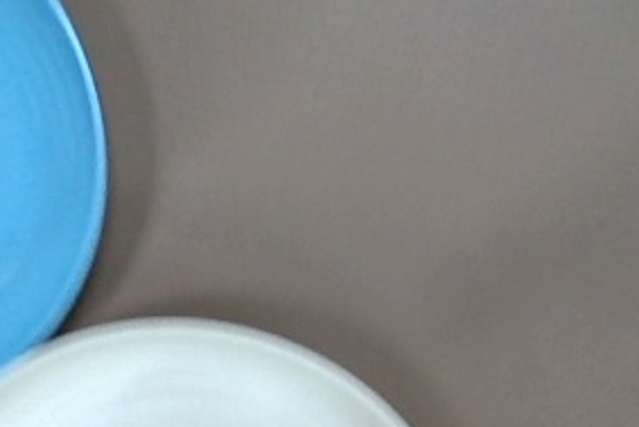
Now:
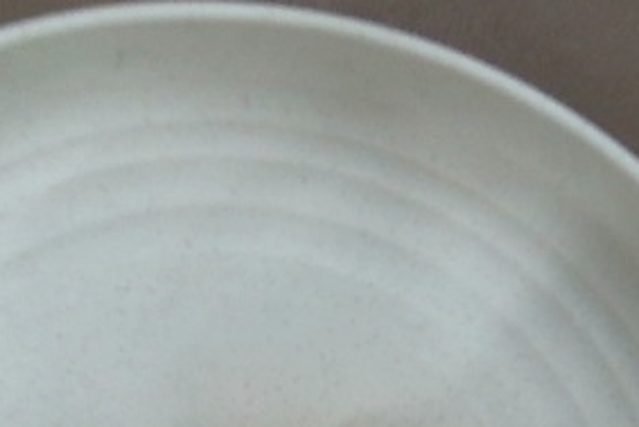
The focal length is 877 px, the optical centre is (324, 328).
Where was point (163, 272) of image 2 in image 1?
[186, 419]
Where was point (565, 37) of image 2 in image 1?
[380, 339]
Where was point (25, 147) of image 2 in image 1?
[134, 366]
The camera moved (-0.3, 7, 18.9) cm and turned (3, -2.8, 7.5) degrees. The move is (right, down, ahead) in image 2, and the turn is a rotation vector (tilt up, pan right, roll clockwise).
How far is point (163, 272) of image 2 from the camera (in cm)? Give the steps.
Match in image 1: (186, 419)
Lens distortion: small
Corrected for the turn = (186, 419) rotated by (-3, 2.8, -7.5) degrees = (245, 479)
Shift in y = 479 - 272 = 207 px
Pixels from centre = 479 - 328 = 151 px
Depth = (focal length * move down - pixels from centre * move ahead) / shift = (877 * 7 - 151 * 18.9) / 207 = (6139 - 2853.9) / 207 = 3285.1 / 207 = 15.9 cm
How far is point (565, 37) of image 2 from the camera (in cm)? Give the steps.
Match in image 1: (380, 339)
Lens distortion: small
Corrected for the turn = (380, 339) rotated by (-3, 2.8, -7.5) degrees = (427, 375)
Shift in y = 375 - 37 = 338 px
Pixels from centre = 375 - 328 = 47 px
Depth = (focal length * move down - pixels from centre * move ahead) / shift = (877 * 7 - 47 * 18.9) / 338 = (6139 - 888.3) / 338 = 5250.7 / 338 = 15.5 cm
